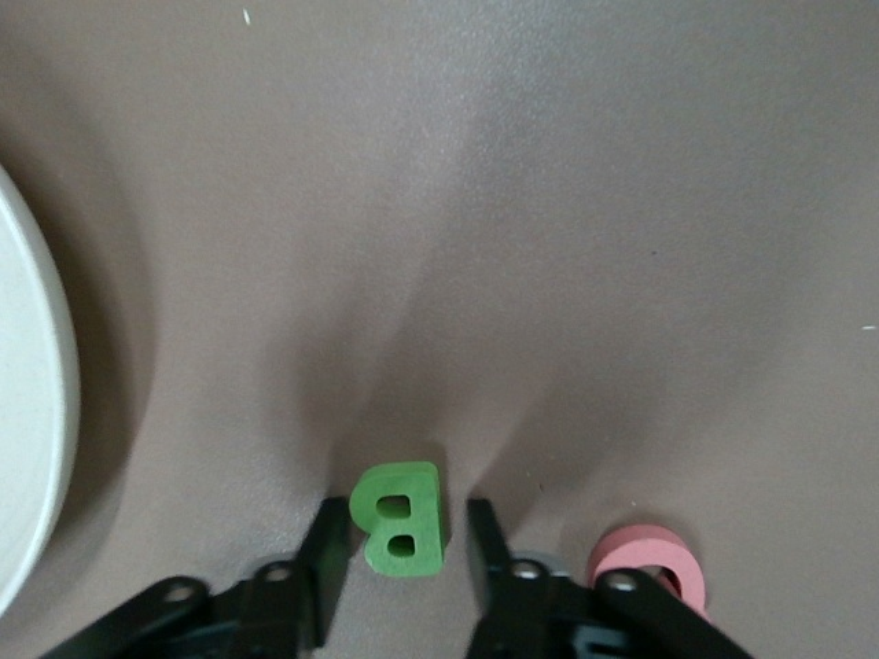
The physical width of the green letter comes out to 2.4 centimetres.
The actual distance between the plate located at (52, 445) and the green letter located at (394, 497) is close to 8.6 centimetres.
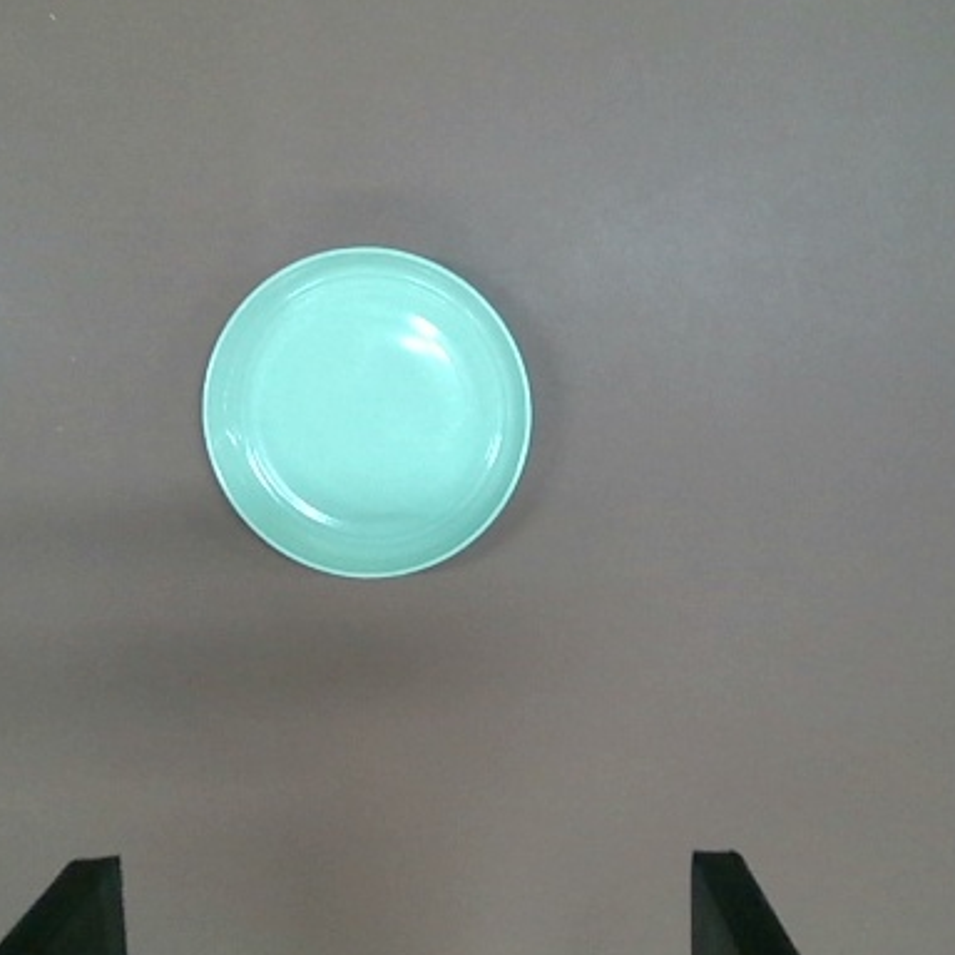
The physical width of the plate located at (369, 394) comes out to 19.9 centimetres.
